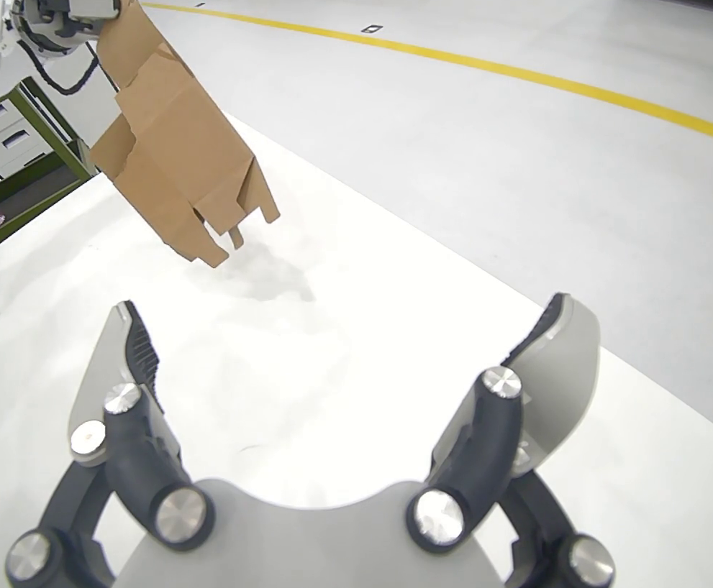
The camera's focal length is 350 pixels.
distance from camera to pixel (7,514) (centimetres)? about 32 cm
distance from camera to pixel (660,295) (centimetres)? about 99 cm
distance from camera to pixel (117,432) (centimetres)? about 7 cm
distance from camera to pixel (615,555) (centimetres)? about 24 cm
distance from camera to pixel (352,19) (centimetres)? about 230 cm
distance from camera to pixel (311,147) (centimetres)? about 158 cm
